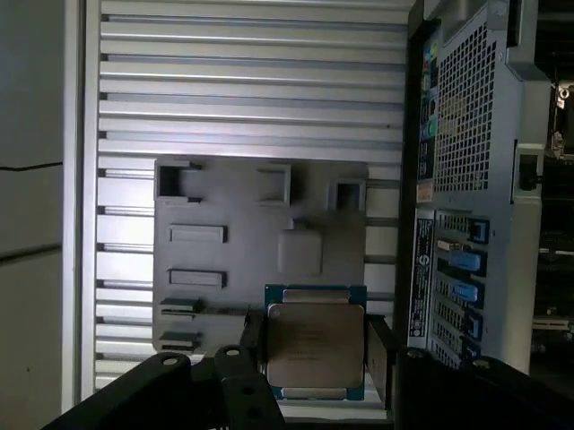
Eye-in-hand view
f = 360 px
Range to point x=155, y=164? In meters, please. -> Approximately 0.325 meters.
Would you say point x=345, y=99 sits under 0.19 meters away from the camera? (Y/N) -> N
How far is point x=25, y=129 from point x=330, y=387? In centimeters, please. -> It's about 147.0 centimeters.
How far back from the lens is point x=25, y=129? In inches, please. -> 48.1 inches, roughly.
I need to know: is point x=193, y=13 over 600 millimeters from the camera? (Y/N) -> N
